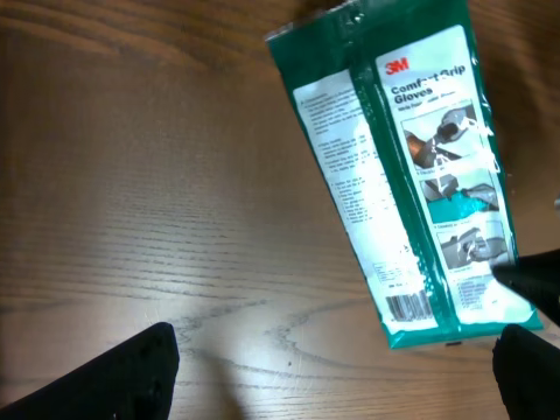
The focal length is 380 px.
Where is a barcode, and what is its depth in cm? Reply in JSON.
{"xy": [408, 305], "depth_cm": 33.5}
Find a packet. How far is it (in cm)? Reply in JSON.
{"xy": [378, 63], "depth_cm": 23.9}
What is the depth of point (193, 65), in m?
0.28
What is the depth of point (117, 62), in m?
0.26
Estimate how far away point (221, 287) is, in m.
0.31
